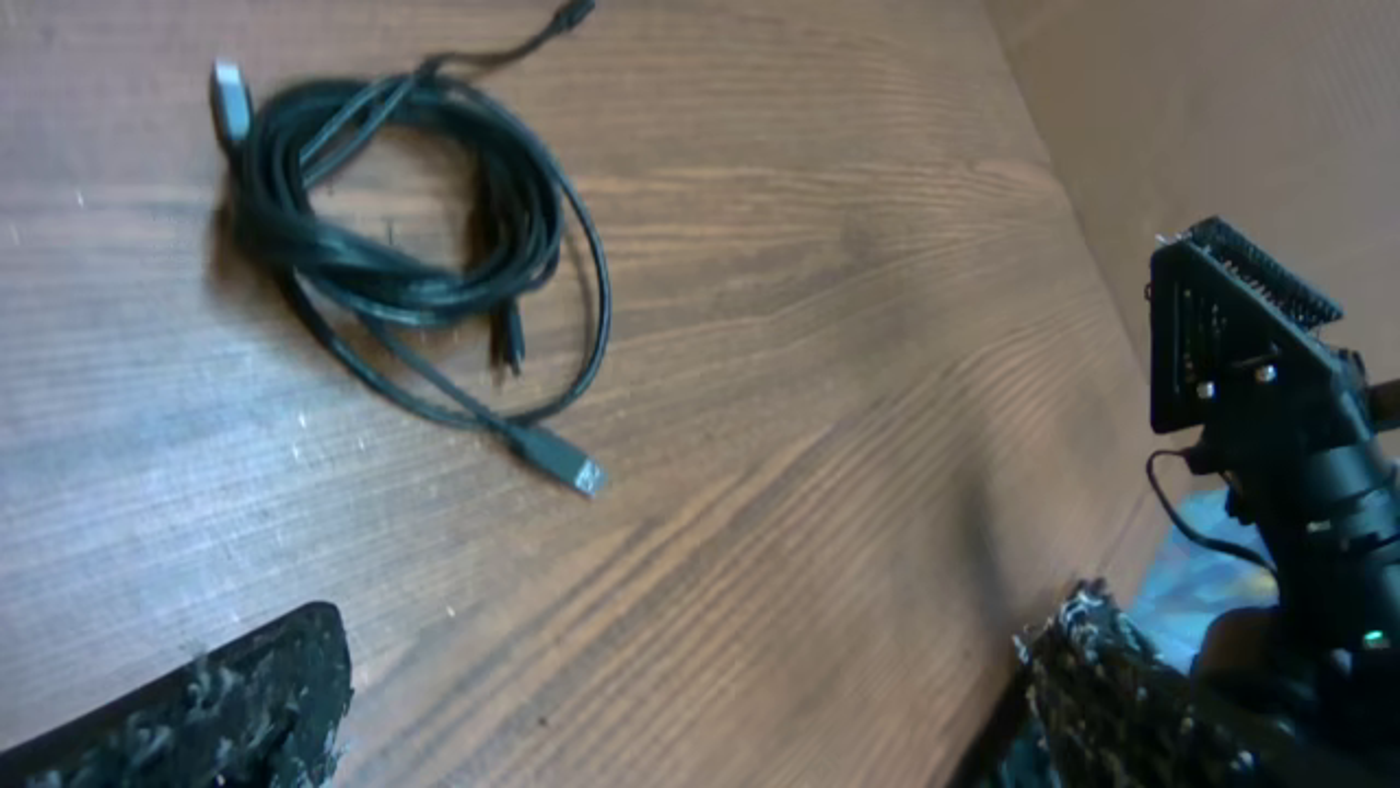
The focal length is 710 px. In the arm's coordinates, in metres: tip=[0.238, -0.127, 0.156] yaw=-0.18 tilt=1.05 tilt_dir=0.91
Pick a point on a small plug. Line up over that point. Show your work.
Small plug: at (556, 458)
Where the gripper would land: (343, 680)
Gap right in the image ≈ 0.060 m
Gap up in the image ≈ 0.084 m
Image right, in the arm's axes = (cos(yaw), sin(yaw)) = (cos(-0.18), sin(-0.18)) = (0.984, -0.179)
Image up, in the arm's axes = (-sin(yaw), cos(yaw)) = (0.179, 0.984)
Move = gap right × image right + gap up × image up = 0.060 × (0.984, -0.179) + 0.084 × (0.179, 0.984) = (0.074, 0.072) m
New position = tip + move = (0.238, -0.127) + (0.074, 0.072) = (0.312, -0.055) m
Distance to move = √(0.074² + 0.072²) = 0.103 m
Lined up already (within 0.02 m)? 0.103 ≥ 0.02, so no
